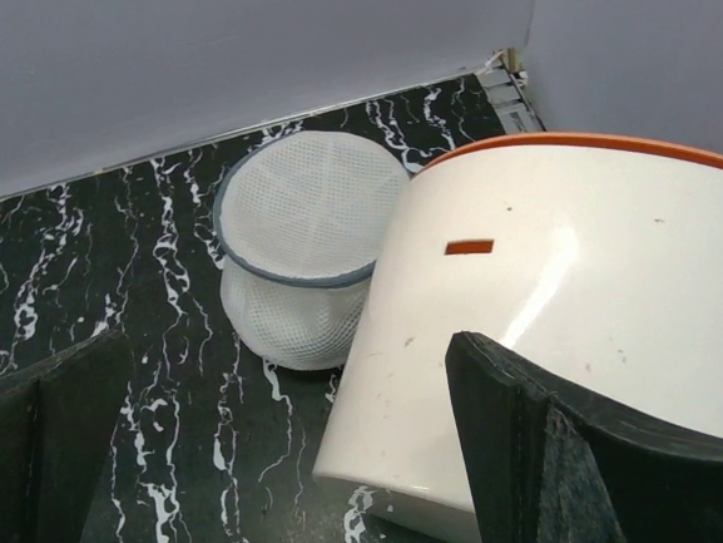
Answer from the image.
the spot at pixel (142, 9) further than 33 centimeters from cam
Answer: yes
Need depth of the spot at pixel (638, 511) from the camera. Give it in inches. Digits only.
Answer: 2.7
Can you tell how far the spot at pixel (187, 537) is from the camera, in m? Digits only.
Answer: 0.414
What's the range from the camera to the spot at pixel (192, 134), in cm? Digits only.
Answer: 63.0
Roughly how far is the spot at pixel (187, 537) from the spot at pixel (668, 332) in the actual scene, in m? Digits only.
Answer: 0.375
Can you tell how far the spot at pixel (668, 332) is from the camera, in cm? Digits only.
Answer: 20.8
